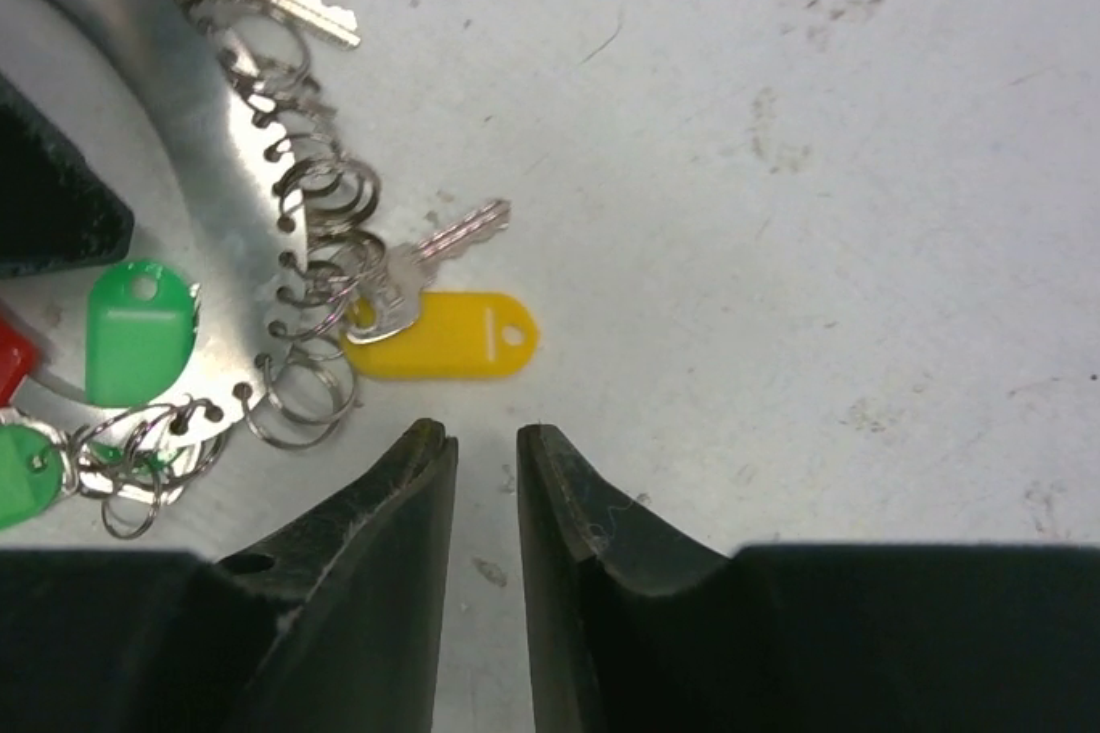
Which direction, right or left, is a sideways-moving arm going if it passes over the yellow-tagged key at (470, 339) before the green key at (139, 323)?
Answer:
Left
Which half of the photo could you skip when looking for the green key at (139, 323), left or right?
Answer:
Right
